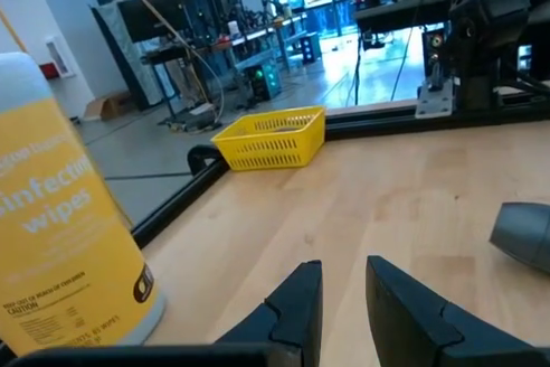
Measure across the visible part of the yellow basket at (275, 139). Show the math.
Actual size ≈ 15.9 cm
Edge pixels: (216, 146), (323, 134)
Size in the image = √((323 − 216)² + (146 − 134)²) = 108 px
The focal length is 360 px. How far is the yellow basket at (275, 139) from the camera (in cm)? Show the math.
Depth = focal length × actual size / size in the image = 360 × 15.9 / 108 = 53.0 cm
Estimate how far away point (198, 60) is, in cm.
418.5
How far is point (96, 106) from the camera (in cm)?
489.2
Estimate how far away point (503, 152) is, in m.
0.411
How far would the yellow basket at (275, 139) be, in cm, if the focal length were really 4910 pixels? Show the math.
Depth = focal length × actual size / size in the image = 4910 × 15.9 / 108 = 722.9 cm
